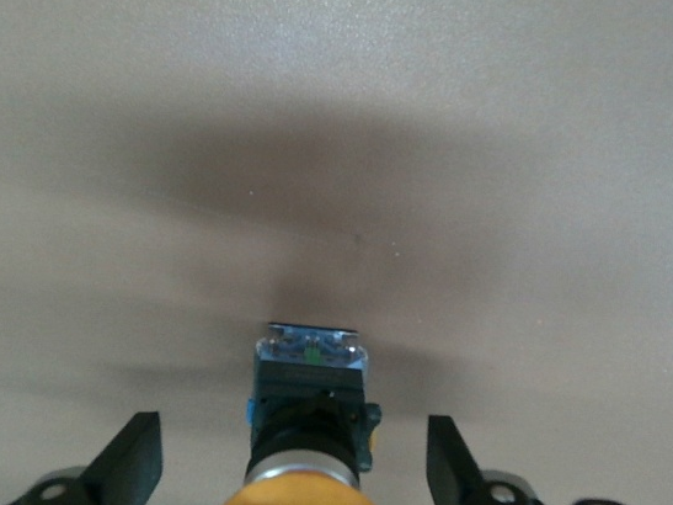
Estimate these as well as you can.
Prompt: Give the depth of the spot at pixel (x=219, y=387) relative to the camera. Answer in inches. Leave out the unit.
Response: 6.8

Prompt: If I'm looking through this camera, how far away is the spot at pixel (x=396, y=317)? Answer in inches. Leave out the unit.
Response: 6.6

Prompt: Q: distance between the spot at pixel (x=20, y=122) and the spot at pixel (x=263, y=116)? Answer in inches. Leave out the unit.
Response: 2.9

Prompt: From this vantage point, how far off is the spot at pixel (x=20, y=122)? Answer in inches. Leave out the unit.
Response: 5.6

